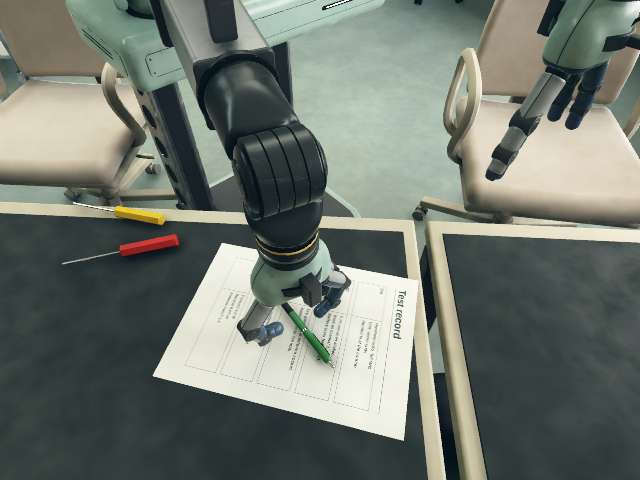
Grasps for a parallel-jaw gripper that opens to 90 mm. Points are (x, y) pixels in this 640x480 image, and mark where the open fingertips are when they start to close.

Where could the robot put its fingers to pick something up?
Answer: [[127, 240], [128, 268]]

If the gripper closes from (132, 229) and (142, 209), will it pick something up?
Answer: Yes

